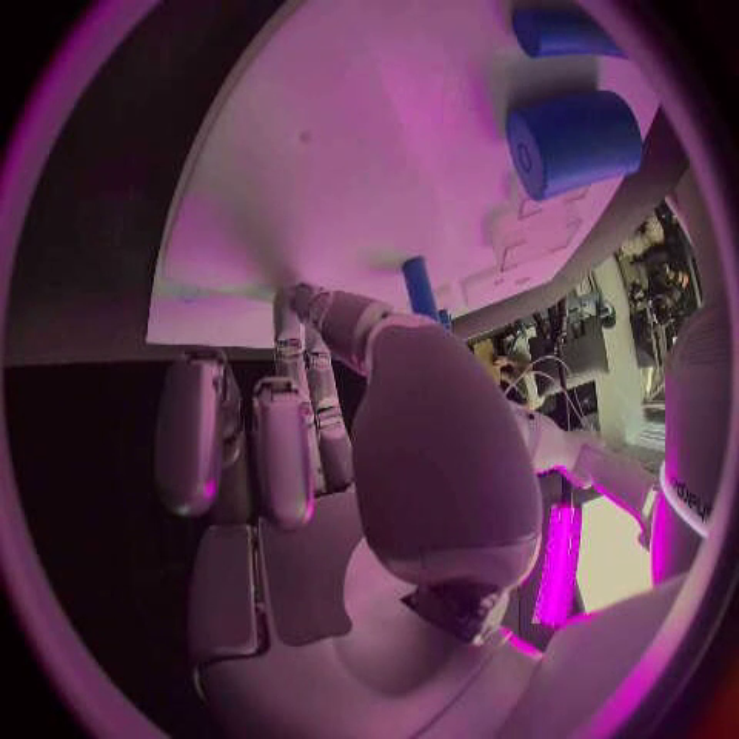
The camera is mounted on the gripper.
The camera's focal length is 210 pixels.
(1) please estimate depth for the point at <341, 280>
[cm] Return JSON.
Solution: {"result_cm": 15.0}
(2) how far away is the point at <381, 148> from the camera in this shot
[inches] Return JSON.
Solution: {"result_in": 2.5}
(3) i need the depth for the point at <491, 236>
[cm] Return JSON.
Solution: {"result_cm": 13.2}
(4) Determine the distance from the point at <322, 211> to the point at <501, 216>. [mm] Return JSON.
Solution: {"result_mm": 121}
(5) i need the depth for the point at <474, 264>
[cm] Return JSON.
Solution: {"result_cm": 17.0}
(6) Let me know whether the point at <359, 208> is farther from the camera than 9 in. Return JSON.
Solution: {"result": false}
